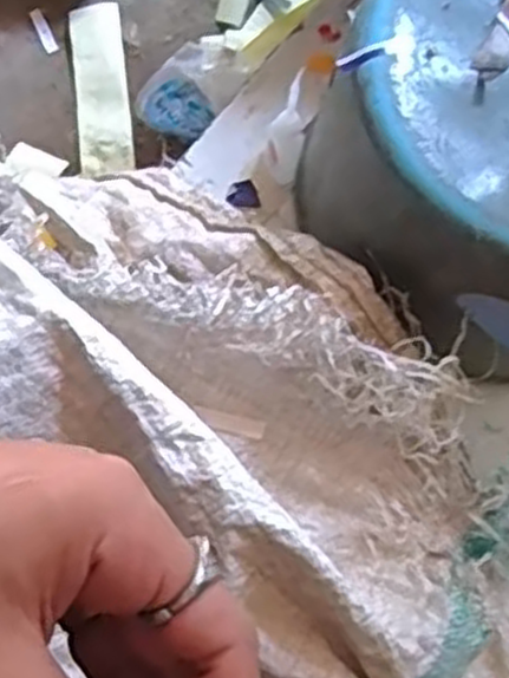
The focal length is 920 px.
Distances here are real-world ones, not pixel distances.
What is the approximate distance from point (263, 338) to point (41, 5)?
18.35 inches

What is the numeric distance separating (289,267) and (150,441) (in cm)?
13.6

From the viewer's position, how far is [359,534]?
1.552 feet

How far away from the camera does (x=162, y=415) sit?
434 millimetres

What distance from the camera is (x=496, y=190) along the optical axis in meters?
0.459

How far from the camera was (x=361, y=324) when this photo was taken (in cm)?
48.5

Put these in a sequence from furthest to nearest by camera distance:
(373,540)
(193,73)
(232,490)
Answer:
(193,73)
(373,540)
(232,490)

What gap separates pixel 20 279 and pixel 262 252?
14.4cm

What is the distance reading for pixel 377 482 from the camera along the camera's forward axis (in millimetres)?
486

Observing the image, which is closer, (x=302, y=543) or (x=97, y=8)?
(x=302, y=543)

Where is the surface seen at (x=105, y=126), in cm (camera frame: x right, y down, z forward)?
(-12.5, -17.7, 75.6)

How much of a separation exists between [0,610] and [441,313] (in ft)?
1.177

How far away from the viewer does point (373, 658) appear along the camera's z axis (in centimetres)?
43.9

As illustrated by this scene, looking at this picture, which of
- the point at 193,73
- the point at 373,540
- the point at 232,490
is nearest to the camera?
the point at 232,490

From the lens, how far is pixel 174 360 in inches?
19.33

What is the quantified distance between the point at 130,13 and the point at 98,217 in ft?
0.889

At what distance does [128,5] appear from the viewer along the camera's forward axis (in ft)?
2.540

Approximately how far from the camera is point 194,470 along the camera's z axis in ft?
1.411

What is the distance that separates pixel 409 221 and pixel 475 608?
200 millimetres

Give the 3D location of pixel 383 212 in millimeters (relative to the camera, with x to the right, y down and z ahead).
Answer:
(67, -66, 479)

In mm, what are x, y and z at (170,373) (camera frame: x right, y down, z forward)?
(-45, 19, 496)

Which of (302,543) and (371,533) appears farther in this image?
(371,533)

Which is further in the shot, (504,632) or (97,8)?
(97,8)
